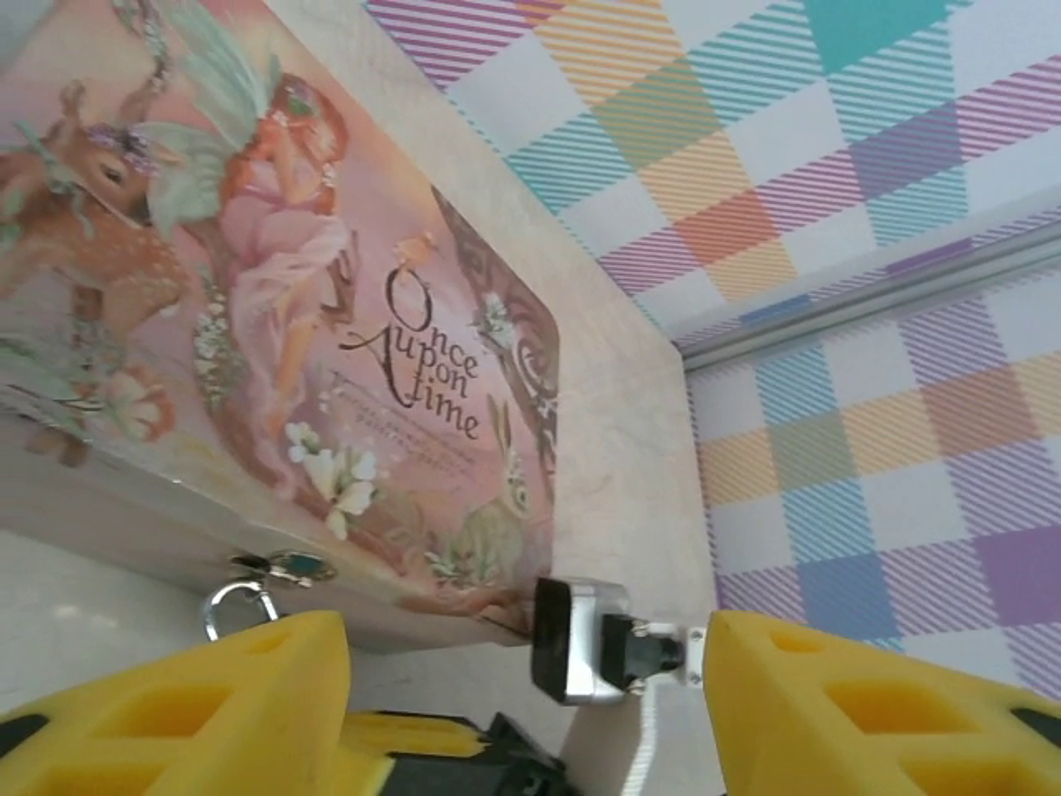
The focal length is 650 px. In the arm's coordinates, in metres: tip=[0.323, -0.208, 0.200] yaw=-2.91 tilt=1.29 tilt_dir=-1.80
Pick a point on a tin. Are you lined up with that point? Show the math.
Tin: pixel (284, 282)
Spot straight below the gripper: (146, 704)
Gap right in the picture: about 0.003 m
Gap up in the picture: about 0.120 m
Picture right, in the arm's axes = (cos(yaw), sin(yaw)) = (cos(-2.91), sin(-2.91)) = (-0.973, -0.230)
Picture up, in the arm's axes = (-sin(yaw), cos(yaw)) = (0.230, -0.973)
Move = gap right * picture right + gap up * picture up = 0.003 * (-0.973, -0.230) + 0.120 * (0.230, -0.973) = (0.025, -0.117) m
New position = tip + move = (0.323, -0.208) + (0.025, -0.117) = (0.348, -0.325) m
Length of the move = sqrt(0.025^2 + (-0.117)^2) = 0.120 m
Lined up (within 0.02 m)? 0.120 >= 0.02, so no
